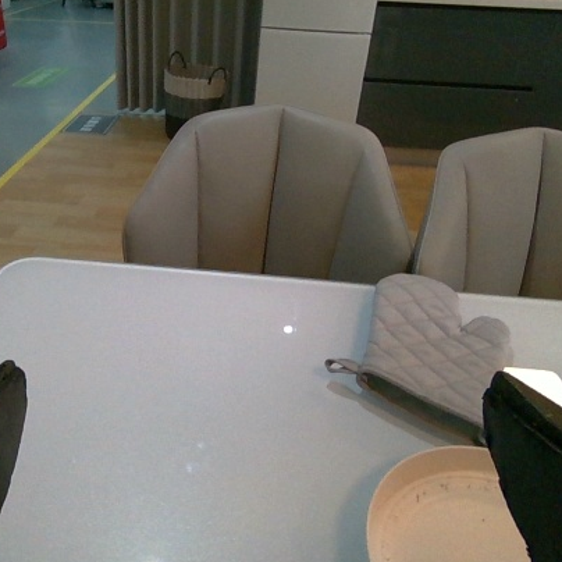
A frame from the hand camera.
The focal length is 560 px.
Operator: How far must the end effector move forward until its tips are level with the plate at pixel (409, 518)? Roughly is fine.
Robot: 21 cm
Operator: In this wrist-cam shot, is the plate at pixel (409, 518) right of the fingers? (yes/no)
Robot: Yes
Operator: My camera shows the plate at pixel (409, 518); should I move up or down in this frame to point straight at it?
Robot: Down
